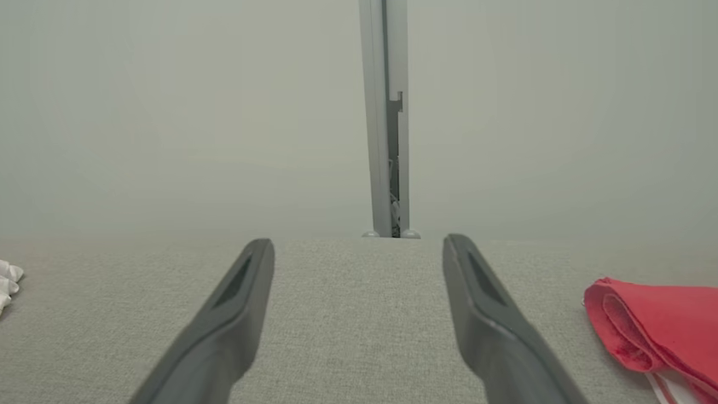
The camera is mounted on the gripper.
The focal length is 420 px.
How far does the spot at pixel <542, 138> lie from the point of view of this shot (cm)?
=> about 69.6 centimetres
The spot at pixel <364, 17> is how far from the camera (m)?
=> about 0.677 metres
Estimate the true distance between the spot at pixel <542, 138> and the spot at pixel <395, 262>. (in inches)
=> about 16.0 inches
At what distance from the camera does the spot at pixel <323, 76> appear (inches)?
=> about 28.4 inches
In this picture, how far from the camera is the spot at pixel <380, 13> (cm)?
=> about 67.6 centimetres
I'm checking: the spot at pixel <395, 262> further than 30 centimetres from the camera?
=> yes
